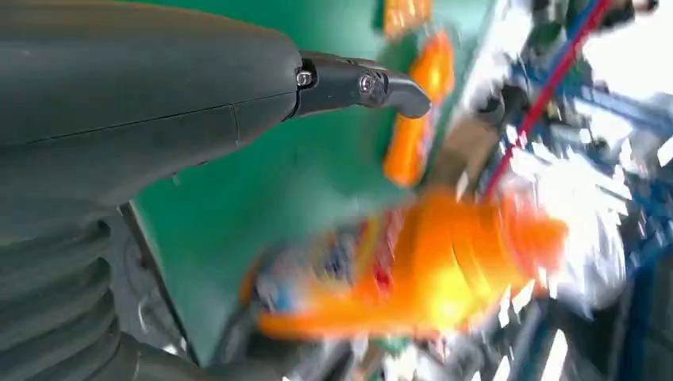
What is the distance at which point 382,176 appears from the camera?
2.384ft

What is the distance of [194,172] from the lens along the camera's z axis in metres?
0.321

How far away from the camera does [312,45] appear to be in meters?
0.351

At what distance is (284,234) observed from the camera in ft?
1.714

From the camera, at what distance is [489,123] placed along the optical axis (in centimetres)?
102.1

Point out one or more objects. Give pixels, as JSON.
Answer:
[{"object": "held bottle", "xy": [413, 271]}]

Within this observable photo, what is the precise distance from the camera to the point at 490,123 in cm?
102.0

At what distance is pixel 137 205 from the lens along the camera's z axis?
0.289 metres

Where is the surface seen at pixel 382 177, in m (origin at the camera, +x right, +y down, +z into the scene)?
(0.087, -0.031, 0.731)

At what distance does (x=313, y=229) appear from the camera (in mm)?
594

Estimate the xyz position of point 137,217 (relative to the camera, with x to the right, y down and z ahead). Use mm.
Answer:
(-178, 23, 294)
